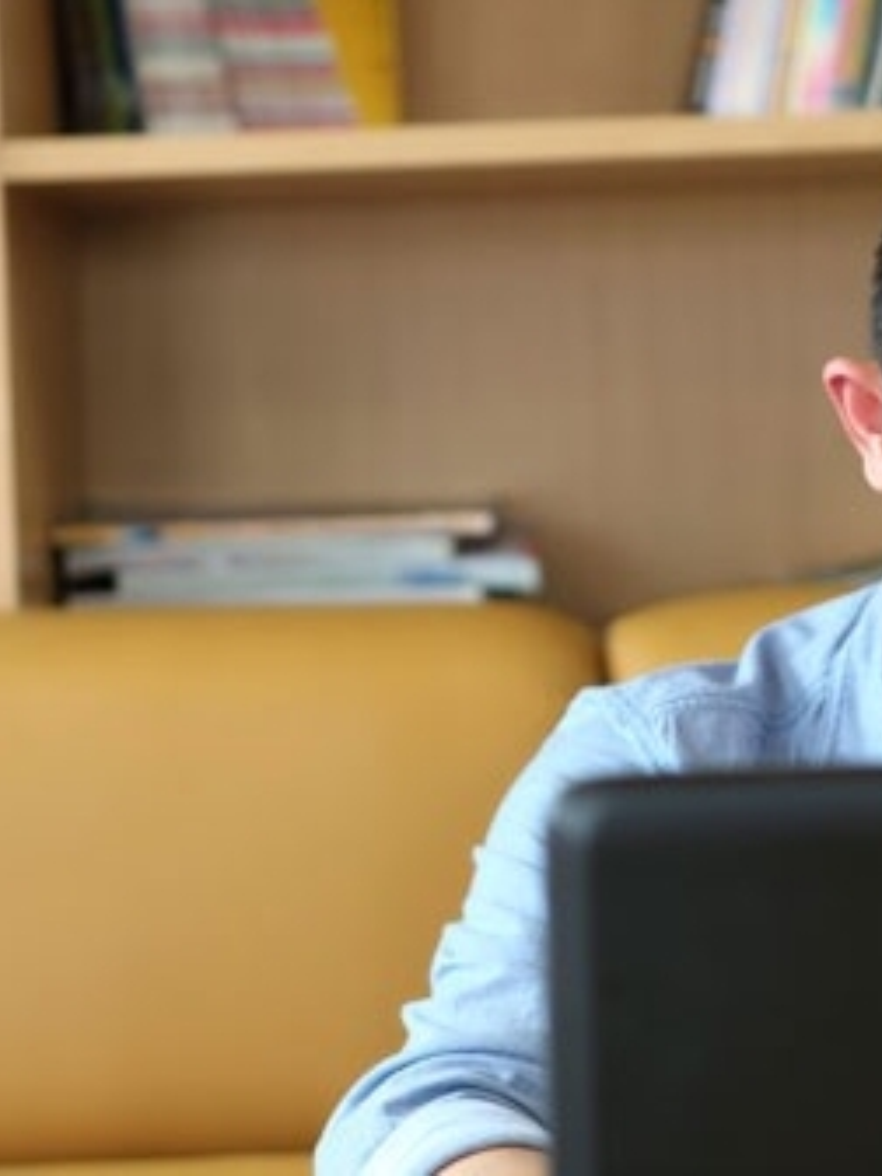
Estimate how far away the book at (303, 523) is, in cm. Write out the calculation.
Endpoints: (51, 527), (500, 518)
True size: about 36.4 cm
Size in pixels = sqrt((500 - 51)^2 + (527 - 518)^2) = 449 px
Focal length: about 2970 px
Distance from the camera = focal length * true size / size in pixels = 2970 * 36.4 / 449 = 240.8 cm
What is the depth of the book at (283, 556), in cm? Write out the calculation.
Endpoints: (59, 561), (457, 553)
True size: about 32.1 cm
Size in pixels = sqrt((457 - 59)^2 + (561 - 553)^2) = 398 px
Distance from the camera = focal length * true size / size in pixels = 2970 * 32.1 / 398 = 239.5 cm
